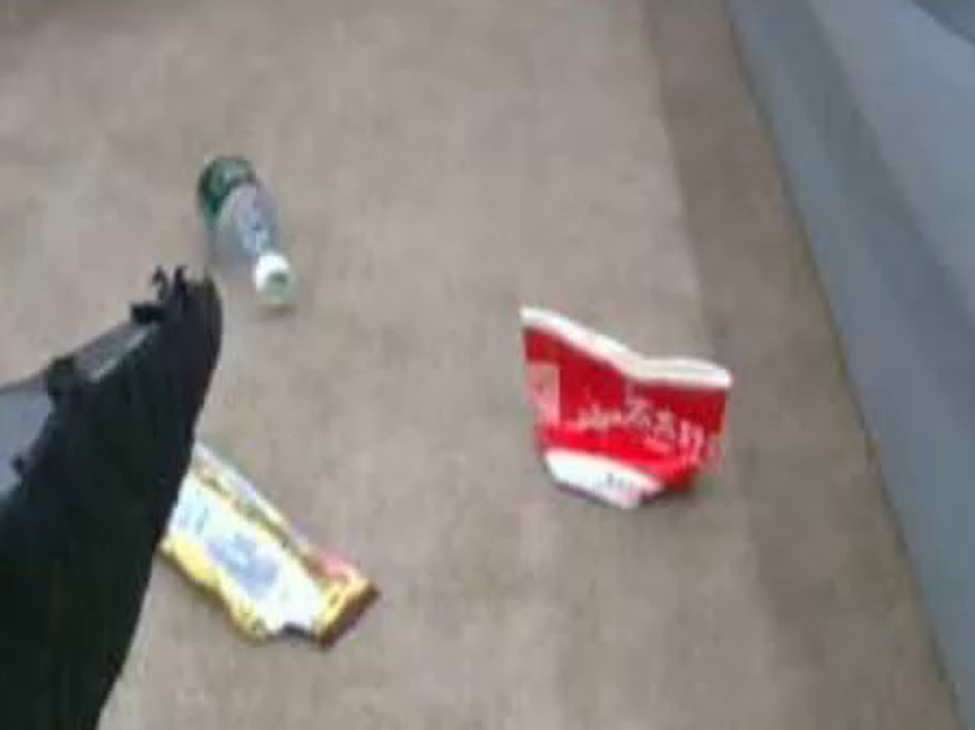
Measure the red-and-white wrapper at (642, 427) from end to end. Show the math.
Actual size ~ 15.2 cm
Opposite edges: (528, 391), (718, 452)
Size in pixels = sqrt((718 - 528)**2 + (452 - 391)**2) = 200 px
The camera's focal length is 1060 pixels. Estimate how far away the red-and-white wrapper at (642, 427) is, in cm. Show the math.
Depth = focal length * actual size / size in pixels = 1060 * 15.2 / 200 = 80.6 cm
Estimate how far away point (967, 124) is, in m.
0.60
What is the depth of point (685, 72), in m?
1.37
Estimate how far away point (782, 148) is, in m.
1.14
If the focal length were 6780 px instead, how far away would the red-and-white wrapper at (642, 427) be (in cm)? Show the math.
Depth = focal length * actual size / size in pixels = 6780 * 15.2 / 200 = 515.3 cm
